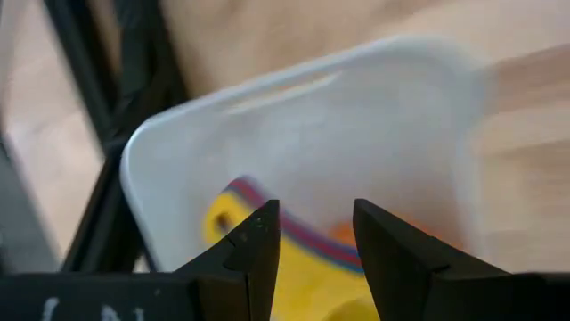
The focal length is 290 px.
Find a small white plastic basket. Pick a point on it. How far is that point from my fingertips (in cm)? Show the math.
Where the fingertips would meet: pixel (314, 213), depth ~ 11.0 cm
Small white plastic basket: pixel (343, 129), depth ~ 17.6 cm
Forward = object depth - fingertip depth = 17.6 - 11.0 = 6.6 cm
Right of the fingertips ~ 2.4 cm
Down from the fingertips ~ -3.9 cm
Straight-line distance = sqrt(forward**2 + right**2 + down**2) = sqrt(6.6**2 + 2.4**2 + (-3.9)**2) = 8.0 cm
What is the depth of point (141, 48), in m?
0.174
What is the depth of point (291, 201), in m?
0.189
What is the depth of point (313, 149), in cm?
18.0
